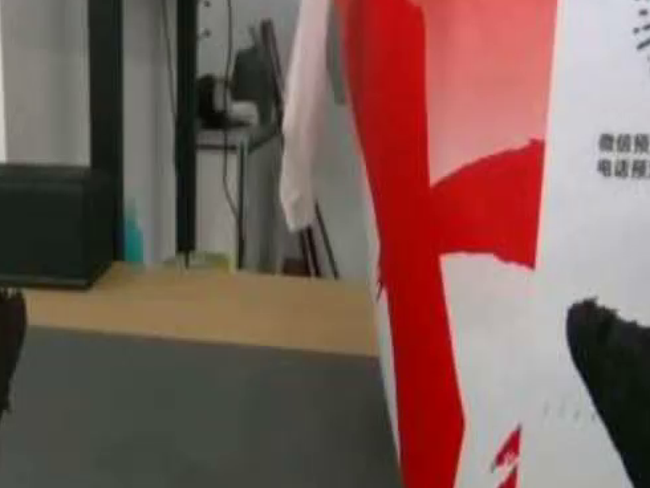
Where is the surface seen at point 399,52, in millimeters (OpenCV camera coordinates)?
(27, -54, 253)

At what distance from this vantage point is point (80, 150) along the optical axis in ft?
3.430

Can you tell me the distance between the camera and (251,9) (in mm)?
2816

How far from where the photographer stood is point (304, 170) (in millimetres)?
332

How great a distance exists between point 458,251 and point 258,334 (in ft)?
1.337

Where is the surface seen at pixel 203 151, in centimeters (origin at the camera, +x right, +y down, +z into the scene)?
(-37.3, -20.9, 195.4)

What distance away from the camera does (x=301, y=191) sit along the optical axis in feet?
1.104

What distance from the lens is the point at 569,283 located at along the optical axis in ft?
0.754

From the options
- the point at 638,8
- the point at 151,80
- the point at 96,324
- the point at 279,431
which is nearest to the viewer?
the point at 638,8

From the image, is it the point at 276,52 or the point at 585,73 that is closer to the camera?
the point at 585,73

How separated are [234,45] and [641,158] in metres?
2.646

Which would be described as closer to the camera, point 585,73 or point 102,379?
point 585,73

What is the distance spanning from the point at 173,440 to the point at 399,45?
27.3 centimetres

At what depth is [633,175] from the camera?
0.741ft

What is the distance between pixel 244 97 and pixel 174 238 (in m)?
1.006

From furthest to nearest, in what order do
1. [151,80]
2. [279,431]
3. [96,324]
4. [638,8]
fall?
[151,80] → [96,324] → [279,431] → [638,8]

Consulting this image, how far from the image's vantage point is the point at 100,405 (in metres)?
0.469

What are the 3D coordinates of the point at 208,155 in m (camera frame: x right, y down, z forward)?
(-0.361, -0.202, 1.977)

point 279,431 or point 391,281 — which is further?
point 279,431

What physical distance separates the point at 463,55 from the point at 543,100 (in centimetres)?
2.9

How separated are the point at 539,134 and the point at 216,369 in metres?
0.372

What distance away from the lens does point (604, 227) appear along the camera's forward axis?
0.228 m

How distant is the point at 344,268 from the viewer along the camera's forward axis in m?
3.094
